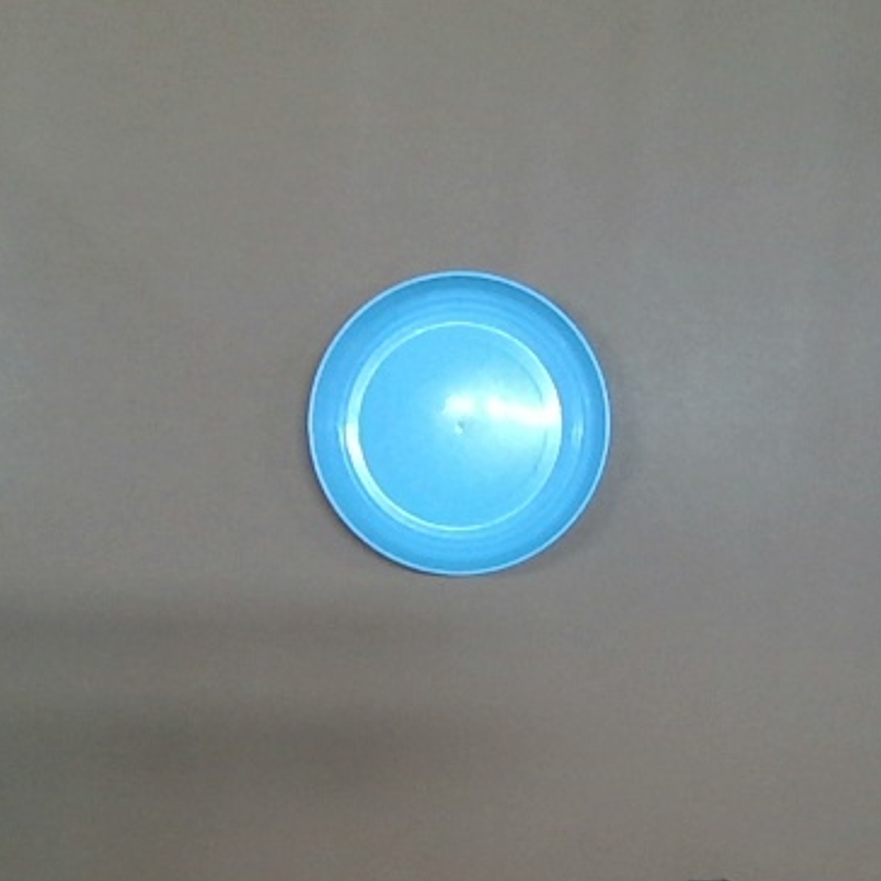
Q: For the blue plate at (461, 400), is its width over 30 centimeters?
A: Nope
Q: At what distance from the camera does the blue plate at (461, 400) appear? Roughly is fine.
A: 64 centimeters, roughly.
